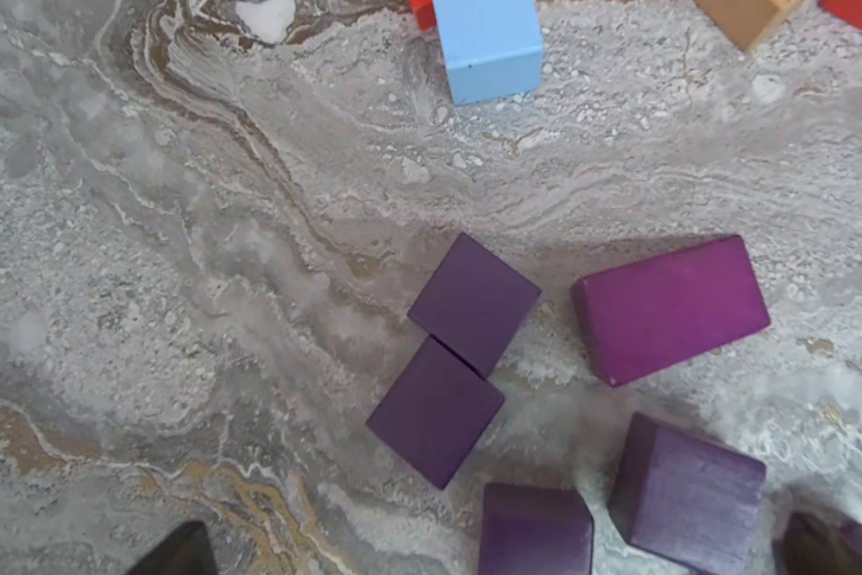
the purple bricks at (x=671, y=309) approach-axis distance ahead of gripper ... 79 mm
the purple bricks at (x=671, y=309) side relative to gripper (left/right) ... right
